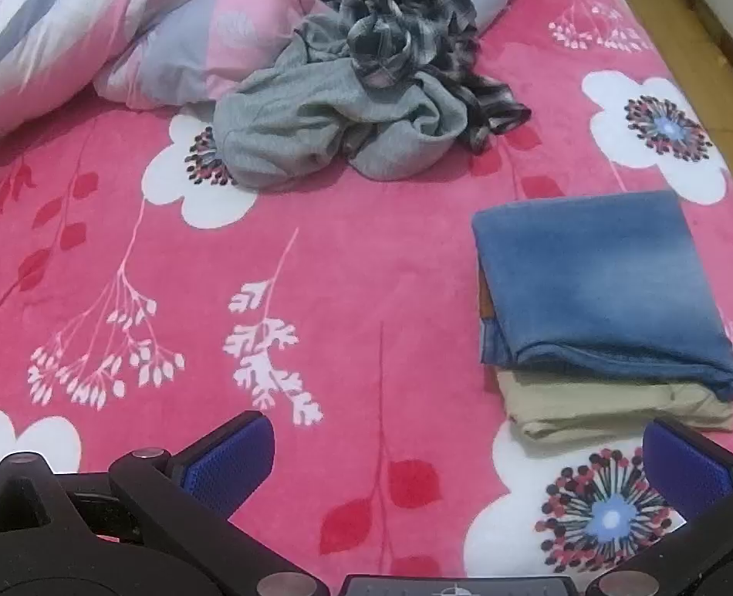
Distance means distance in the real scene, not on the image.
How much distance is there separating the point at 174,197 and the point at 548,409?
0.489 metres

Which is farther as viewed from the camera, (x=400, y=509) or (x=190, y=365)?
(x=190, y=365)

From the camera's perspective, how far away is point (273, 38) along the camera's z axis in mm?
650

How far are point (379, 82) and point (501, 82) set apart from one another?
213 millimetres

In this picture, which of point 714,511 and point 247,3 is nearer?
point 714,511

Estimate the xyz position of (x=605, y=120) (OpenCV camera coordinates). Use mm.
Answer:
(299, -228, 661)

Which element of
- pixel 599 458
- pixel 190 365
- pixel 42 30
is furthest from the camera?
pixel 42 30

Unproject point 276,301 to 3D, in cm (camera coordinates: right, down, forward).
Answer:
(-9.1, 0.4, 57.4)

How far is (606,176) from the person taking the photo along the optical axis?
0.615 meters

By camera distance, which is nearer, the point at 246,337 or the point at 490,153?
the point at 246,337

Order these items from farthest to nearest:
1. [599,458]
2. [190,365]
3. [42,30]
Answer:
[42,30] > [190,365] > [599,458]

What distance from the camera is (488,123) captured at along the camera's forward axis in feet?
2.130

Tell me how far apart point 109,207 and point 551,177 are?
54.3 cm

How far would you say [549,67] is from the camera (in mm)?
719

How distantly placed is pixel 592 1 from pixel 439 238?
55.4 cm

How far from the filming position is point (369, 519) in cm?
45.5

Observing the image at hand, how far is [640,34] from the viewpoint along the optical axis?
779 mm

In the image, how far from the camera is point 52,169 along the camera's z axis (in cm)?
73.0

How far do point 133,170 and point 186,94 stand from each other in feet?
0.391

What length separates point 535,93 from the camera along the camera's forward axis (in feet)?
2.276

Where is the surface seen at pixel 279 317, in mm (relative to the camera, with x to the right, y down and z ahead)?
(-86, 19, 564)

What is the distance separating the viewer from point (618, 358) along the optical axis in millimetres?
429

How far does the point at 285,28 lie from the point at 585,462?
1.951 ft
